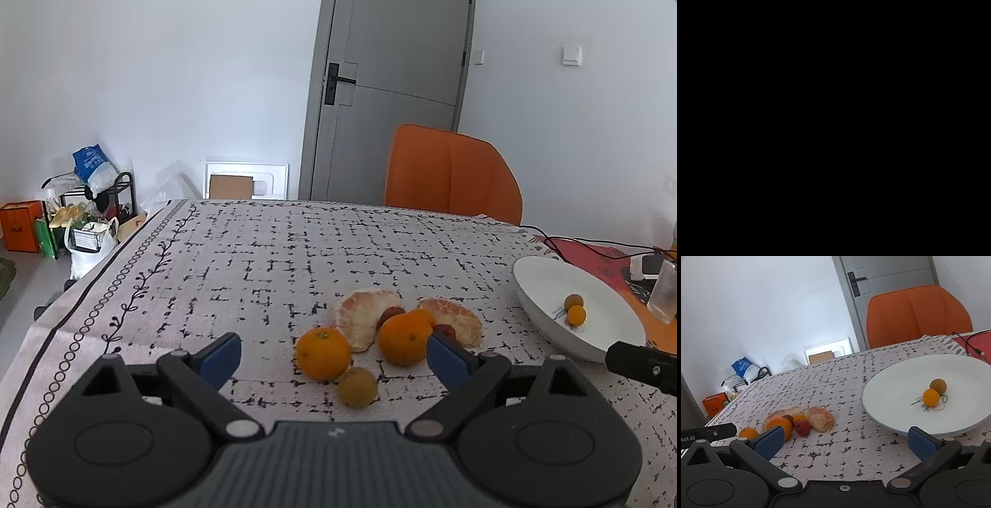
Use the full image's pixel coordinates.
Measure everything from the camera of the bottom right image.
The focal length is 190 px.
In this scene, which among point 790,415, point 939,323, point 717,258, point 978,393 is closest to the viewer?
point 978,393

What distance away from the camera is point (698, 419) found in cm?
232.4

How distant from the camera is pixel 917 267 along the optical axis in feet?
4.554

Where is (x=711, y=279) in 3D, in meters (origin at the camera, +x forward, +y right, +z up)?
(1.644, -1.468, 1.180)

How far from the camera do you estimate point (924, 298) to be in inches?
29.00

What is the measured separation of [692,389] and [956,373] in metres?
3.212

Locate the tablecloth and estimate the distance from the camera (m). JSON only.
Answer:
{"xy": [839, 458], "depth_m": 0.225}

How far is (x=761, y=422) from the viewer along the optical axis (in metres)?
0.367

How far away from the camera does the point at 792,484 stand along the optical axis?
56mm

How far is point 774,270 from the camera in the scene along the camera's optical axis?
1.575 m

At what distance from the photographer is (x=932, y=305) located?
2.373ft

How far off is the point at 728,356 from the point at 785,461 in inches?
87.78

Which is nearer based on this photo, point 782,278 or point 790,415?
point 790,415

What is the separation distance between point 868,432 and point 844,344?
5.270ft

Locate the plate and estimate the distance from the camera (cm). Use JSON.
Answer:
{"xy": [891, 391], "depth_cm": 29.8}

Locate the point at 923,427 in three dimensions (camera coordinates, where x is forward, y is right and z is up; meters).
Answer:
(0.219, 0.109, -0.057)

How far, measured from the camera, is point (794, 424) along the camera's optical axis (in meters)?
0.305

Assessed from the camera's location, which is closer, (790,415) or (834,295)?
(790,415)

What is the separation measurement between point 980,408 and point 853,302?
1.622 metres
